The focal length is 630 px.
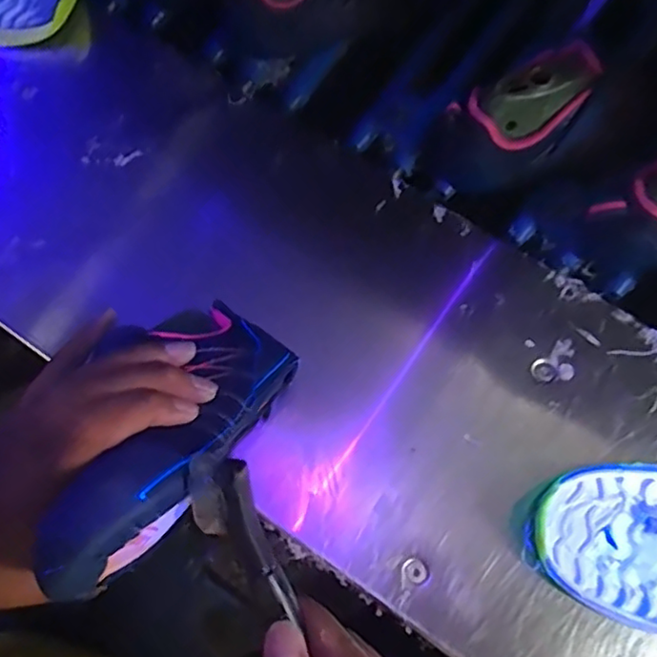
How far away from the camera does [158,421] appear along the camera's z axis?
0.877 ft

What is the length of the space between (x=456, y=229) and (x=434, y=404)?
123 millimetres

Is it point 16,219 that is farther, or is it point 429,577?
point 16,219

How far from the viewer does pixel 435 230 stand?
45.0 cm

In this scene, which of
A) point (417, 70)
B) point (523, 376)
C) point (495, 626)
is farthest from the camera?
point (417, 70)

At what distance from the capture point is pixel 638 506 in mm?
388

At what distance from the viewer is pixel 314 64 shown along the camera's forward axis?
526 millimetres

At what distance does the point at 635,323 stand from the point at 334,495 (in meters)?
0.223

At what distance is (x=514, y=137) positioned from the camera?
45.1 cm

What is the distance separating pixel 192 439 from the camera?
0.275 meters

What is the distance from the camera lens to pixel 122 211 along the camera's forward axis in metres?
0.443

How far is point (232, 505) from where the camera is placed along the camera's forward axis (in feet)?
0.856

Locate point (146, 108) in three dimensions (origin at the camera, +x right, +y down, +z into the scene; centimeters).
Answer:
(-13.5, -15.9, 45.8)

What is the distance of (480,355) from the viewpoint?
1.389 feet

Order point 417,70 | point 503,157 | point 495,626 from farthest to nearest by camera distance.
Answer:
point 417,70 > point 503,157 > point 495,626

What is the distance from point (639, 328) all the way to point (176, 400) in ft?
1.012

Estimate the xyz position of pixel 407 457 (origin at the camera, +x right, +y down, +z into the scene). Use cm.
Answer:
(4.8, 8.2, 39.8)

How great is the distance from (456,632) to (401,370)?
0.162 meters

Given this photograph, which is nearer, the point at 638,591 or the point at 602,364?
the point at 638,591

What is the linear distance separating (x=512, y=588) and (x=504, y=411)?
0.350 feet

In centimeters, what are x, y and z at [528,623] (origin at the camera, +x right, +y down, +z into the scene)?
(11.5, 17.2, 37.0)

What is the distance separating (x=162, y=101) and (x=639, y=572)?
1.430ft

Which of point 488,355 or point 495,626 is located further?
point 488,355
